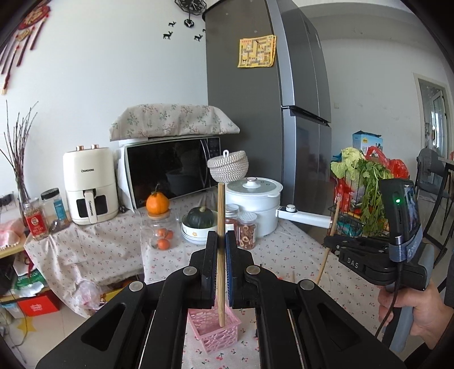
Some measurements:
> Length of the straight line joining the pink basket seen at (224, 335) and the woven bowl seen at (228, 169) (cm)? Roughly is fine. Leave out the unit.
56
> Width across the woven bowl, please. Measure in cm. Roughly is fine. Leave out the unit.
16
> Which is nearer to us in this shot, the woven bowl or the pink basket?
pink basket
